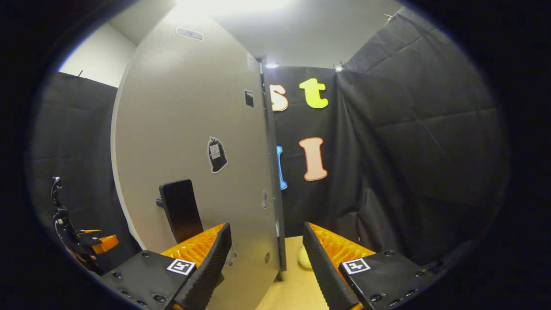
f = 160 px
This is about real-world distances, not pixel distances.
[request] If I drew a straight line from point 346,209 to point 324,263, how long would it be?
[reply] Approx. 58.9cm.
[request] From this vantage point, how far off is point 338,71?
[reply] Approx. 63.8cm.
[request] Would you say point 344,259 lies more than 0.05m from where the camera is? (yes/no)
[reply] Yes.
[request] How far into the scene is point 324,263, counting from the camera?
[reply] Approx. 7.4cm.
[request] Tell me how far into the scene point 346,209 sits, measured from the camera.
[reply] Approx. 57.0cm.
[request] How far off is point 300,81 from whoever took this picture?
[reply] Approx. 61.6cm.
